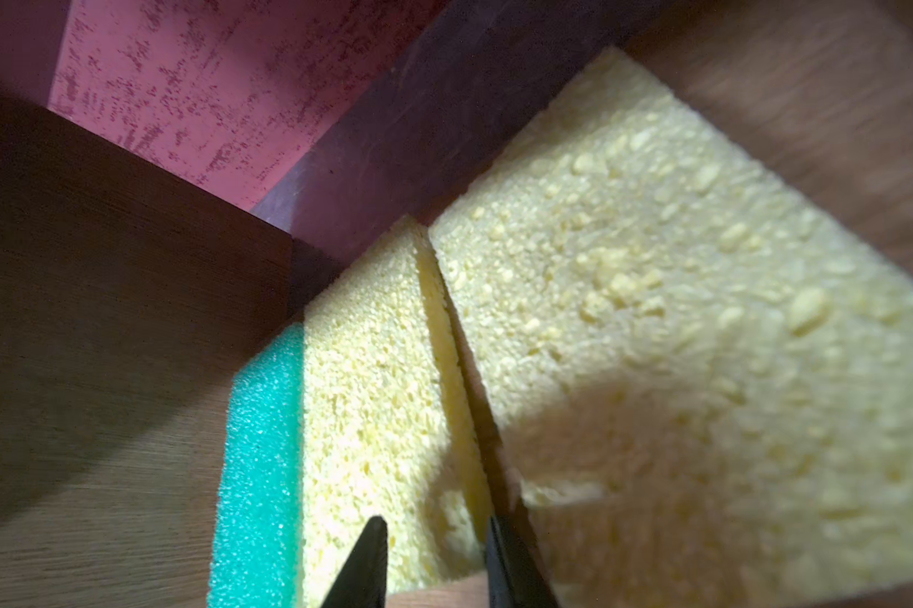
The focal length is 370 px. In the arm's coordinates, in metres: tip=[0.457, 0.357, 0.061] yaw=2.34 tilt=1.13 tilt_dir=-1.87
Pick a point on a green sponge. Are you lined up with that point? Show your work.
Green sponge: at (258, 511)
Going straight down, the gripper lands at: (446, 536)
Error right in the image ≈ -0.104 m
Error up in the image ≈ 0.008 m
Image right, in the arm's axes = (cos(yaw), sin(yaw)) = (cos(2.34), sin(2.34)) = (-0.696, 0.718)
Image up, in the arm's axes = (-sin(yaw), cos(yaw)) = (-0.718, -0.696)
Move = error right × image right + error up × image up = -0.104 × (-0.696, 0.718) + 0.008 × (-0.718, -0.696) = (0.067, -0.080) m
Target = tip + move = (0.457, 0.357) + (0.067, -0.080) = (0.524, 0.277) m
Distance to move = √(0.067² + (-0.080)²) = 0.104 m
Lined up (within 0.02 m)? 0.104 ≥ 0.02, so no
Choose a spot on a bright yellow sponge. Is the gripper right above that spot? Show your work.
Bright yellow sponge: at (729, 378)
Going straight down, the gripper lands at: (446, 536)
Error right in the image ≈ 0.068 m
Error up in the image ≈ 0.026 m
Image right, in the arm's axes = (cos(yaw), sin(yaw)) = (cos(2.34), sin(2.34)) = (-0.696, 0.718)
Image up, in the arm's axes = (-sin(yaw), cos(yaw)) = (-0.718, -0.696)
Move = error right × image right + error up × image up = 0.068 × (-0.696, 0.718) + 0.026 × (-0.718, -0.696) = (-0.066, 0.031) m
Target = tip + move = (0.457, 0.357) + (-0.066, 0.031) = (0.391, 0.388) m
Distance to move = √((-0.066)² + 0.031²) = 0.073 m
Lined up (within 0.02 m)? 0.073 ≥ 0.02, so no
